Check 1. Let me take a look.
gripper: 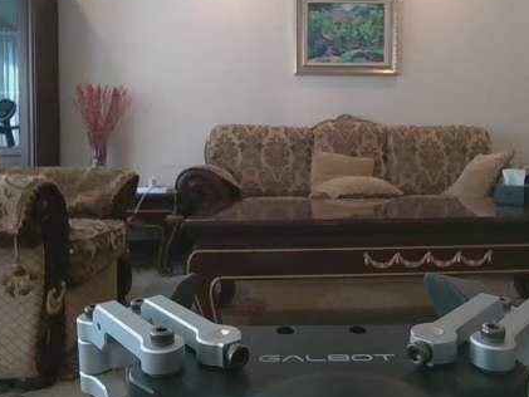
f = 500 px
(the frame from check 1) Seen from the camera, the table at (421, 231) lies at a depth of 1.7 metres.
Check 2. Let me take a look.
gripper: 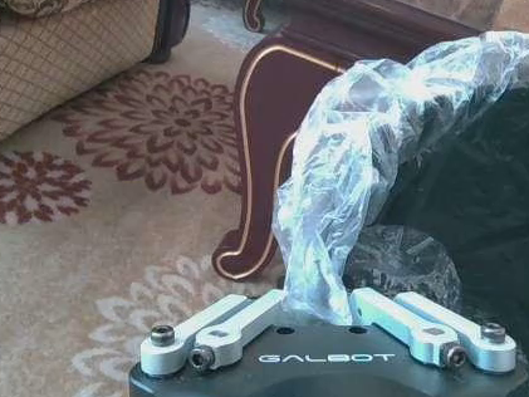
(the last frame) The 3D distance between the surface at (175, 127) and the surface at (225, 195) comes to 0.3 metres.
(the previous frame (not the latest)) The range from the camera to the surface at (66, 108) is 3.8 metres.
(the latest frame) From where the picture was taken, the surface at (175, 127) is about 1.2 metres away.
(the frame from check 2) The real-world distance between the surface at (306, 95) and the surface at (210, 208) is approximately 0.4 metres.
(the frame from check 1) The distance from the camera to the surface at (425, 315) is 2.2 metres.
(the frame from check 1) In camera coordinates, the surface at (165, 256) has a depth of 3.1 metres.
